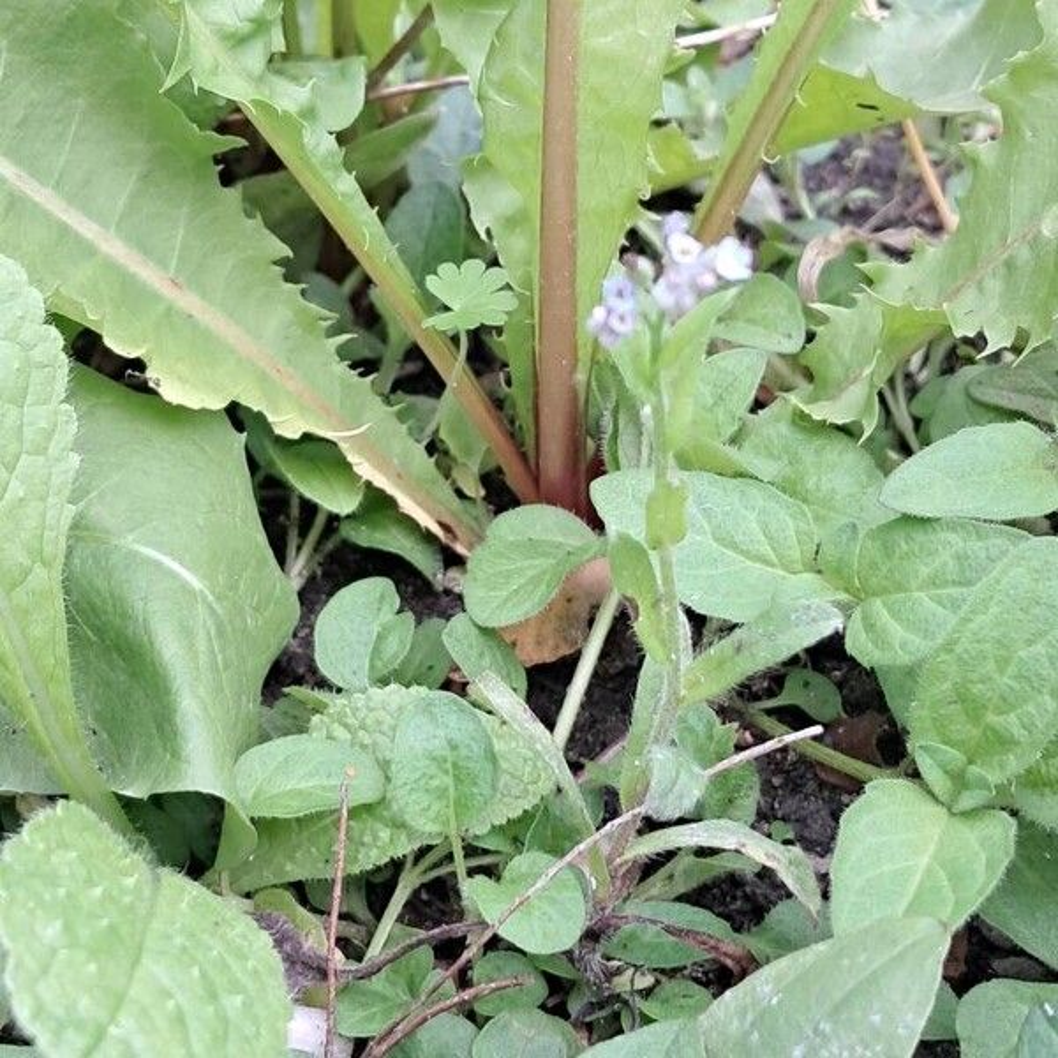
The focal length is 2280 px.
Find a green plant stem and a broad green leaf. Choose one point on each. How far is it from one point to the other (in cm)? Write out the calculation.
Green plant stem: pixel (397, 297), depth ~ 36.9 cm
Broad green leaf: pixel (168, 591), depth ~ 33.2 cm
Gap in the image plane ~ 5.6 cm
Depth gap = 36.9 - 33.2 = 3.7 cm
Total distance = sqrt(gap in the image plane**2 + depth gap**2) = sqrt(5.6**2 + 3.7**2) = 6.7 cm
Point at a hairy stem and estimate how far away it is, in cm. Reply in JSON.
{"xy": [586, 669], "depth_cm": 35.3}
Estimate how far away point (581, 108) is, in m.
0.346
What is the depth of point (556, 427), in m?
0.369
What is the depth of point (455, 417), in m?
0.386
